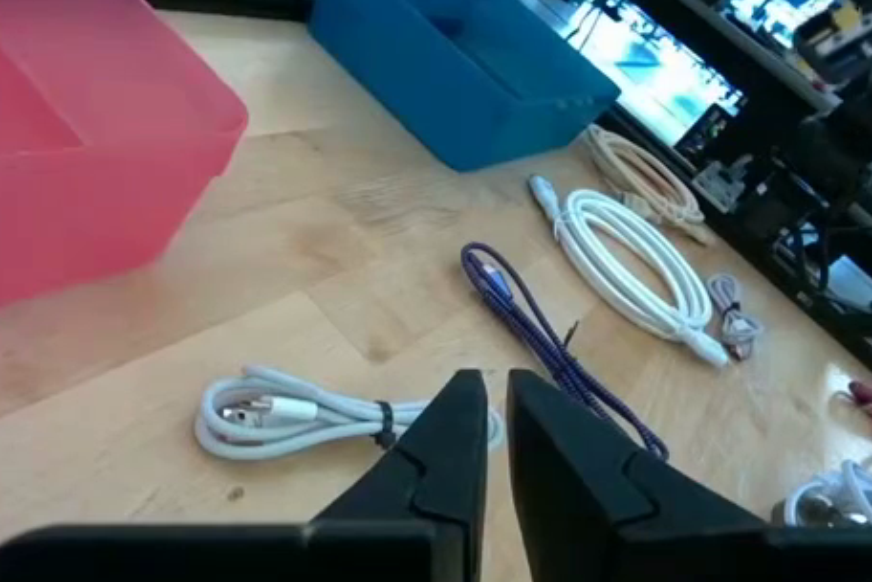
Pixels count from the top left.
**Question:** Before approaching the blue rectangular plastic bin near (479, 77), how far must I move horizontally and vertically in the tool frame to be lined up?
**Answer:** The gripper should go 17 mm right and 43 mm up.

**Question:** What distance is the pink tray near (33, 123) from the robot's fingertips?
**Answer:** About 242 mm from the pink tray near (33, 123).

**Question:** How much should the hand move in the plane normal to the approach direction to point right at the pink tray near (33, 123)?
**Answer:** The alignment correction needed for the pink tray near (33, 123) in gripper coordinates is 176 mm left and 30 mm up.

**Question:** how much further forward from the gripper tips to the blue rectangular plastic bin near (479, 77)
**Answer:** Roughly 321 mm.

